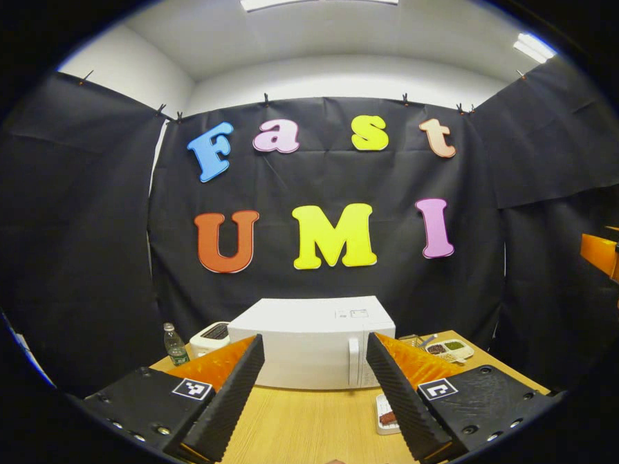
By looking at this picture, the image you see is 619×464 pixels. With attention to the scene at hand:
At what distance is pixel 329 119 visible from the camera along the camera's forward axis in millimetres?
989

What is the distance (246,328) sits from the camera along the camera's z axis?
45.0 centimetres

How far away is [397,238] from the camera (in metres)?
0.868

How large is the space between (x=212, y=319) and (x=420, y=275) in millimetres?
934

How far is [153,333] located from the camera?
0.729m

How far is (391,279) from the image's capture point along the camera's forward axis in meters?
0.843

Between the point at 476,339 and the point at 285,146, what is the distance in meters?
1.438

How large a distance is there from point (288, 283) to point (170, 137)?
1.096m

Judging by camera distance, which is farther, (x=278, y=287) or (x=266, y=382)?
(x=278, y=287)

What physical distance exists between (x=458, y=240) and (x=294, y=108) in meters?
1.116

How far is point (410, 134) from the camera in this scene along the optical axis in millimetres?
958

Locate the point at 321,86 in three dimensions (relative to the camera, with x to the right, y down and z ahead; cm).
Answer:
(5.7, -102.3, 109.0)

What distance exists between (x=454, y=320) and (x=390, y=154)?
3.076ft

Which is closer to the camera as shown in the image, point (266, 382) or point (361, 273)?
point (266, 382)

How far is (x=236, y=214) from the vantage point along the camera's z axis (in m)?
0.917

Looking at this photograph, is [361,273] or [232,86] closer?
[361,273]

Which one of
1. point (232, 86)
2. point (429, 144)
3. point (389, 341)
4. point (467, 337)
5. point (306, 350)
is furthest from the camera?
point (232, 86)

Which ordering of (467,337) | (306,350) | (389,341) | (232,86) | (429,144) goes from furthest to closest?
(232,86), (429,144), (467,337), (306,350), (389,341)

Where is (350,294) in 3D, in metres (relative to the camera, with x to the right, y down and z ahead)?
(0.167, 0.288, 0.854)

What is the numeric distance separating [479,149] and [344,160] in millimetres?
812

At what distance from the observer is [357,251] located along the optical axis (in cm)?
88.3

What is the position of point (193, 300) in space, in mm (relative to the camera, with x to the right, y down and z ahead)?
(-529, 344, 855)

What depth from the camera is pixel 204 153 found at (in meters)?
0.967
